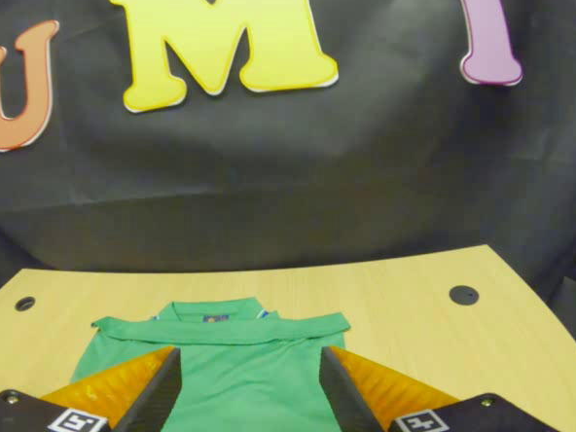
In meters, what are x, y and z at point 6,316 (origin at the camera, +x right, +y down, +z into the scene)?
(-0.566, 0.242, 0.405)

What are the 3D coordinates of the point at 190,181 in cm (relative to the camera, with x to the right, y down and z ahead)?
(-16.4, -6.7, 50.6)

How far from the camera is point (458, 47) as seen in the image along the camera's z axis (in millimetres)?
397

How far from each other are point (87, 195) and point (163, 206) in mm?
167

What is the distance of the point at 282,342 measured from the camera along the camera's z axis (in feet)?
1.326

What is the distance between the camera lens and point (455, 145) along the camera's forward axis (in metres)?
0.480

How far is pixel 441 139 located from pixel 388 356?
1.296 ft

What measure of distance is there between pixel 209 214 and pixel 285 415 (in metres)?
0.387

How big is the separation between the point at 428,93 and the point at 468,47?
143 millimetres

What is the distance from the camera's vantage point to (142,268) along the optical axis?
590 millimetres

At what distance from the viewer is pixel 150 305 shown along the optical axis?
0.488m

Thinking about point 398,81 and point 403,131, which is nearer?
point 398,81

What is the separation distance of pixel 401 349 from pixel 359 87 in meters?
0.441

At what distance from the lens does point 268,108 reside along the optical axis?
45.8 cm

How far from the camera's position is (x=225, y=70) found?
17.01 inches

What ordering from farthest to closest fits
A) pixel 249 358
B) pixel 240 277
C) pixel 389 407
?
1. pixel 240 277
2. pixel 249 358
3. pixel 389 407

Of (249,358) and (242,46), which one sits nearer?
(249,358)

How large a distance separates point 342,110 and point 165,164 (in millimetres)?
308

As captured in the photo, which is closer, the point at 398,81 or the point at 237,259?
the point at 398,81

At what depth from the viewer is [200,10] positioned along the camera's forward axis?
0.388 metres

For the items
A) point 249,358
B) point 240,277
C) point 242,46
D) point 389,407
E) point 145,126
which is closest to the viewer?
point 389,407

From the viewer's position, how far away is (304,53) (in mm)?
421

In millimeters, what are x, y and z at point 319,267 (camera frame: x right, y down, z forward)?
(61, 109, 580)
